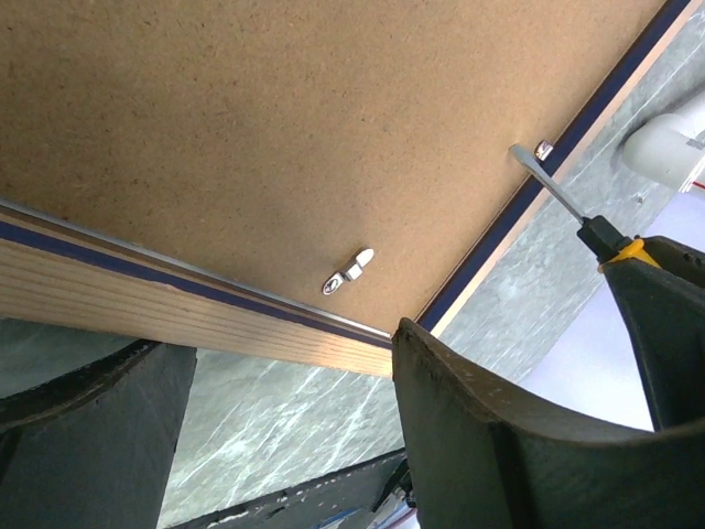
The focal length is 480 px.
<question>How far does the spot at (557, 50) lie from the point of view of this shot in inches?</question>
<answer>It's about 7.5 inches away.</answer>
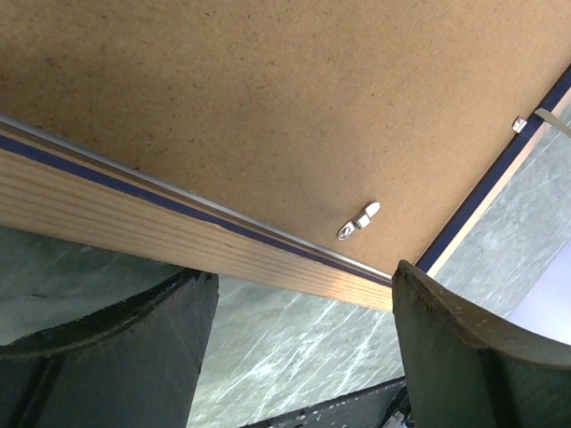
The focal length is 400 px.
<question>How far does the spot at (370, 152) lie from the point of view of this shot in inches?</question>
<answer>It's about 6.1 inches away.</answer>
